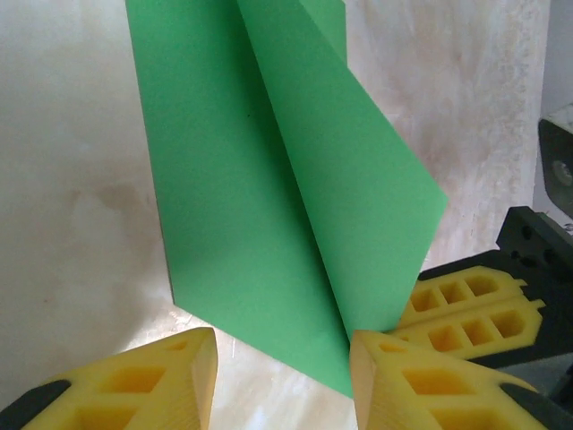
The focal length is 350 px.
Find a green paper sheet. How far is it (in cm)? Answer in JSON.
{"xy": [237, 160], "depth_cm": 11.8}
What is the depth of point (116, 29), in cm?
8.7
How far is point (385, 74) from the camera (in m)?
0.185
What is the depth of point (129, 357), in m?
0.074
